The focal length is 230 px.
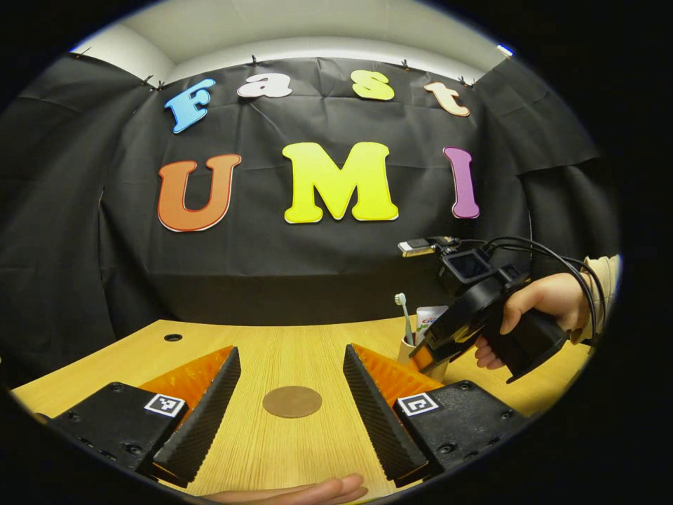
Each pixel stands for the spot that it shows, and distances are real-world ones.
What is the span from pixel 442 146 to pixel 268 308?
88.4 cm

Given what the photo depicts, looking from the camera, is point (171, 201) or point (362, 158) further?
point (362, 158)

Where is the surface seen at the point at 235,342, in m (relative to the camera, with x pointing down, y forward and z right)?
(0.250, 0.460, -0.236)

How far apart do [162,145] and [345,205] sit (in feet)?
2.247

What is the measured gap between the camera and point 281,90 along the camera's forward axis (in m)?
0.649

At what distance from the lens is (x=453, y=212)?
67.9cm

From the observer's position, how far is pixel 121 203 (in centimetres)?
44.0

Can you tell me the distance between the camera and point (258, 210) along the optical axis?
60.2 centimetres

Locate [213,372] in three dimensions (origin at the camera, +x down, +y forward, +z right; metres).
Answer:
(0.078, 0.096, -0.066)

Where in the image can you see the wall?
(59, 211)

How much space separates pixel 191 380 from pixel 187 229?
0.599 meters

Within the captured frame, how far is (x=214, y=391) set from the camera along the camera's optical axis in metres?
0.079

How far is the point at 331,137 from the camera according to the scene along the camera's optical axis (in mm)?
650

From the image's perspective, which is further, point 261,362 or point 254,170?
point 254,170

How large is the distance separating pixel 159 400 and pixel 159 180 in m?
0.761

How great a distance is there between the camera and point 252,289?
1.913 feet

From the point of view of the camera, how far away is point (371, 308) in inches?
26.36
